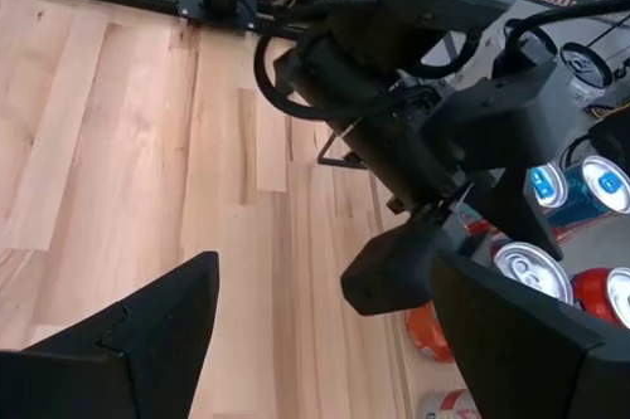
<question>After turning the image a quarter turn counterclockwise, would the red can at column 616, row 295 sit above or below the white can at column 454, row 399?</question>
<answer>above</answer>
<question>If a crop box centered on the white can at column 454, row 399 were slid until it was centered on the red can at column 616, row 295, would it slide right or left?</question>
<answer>right</answer>
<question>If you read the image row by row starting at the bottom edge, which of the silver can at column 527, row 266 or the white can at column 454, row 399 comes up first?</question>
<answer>the white can</answer>
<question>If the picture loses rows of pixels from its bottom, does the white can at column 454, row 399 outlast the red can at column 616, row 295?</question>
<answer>no</answer>
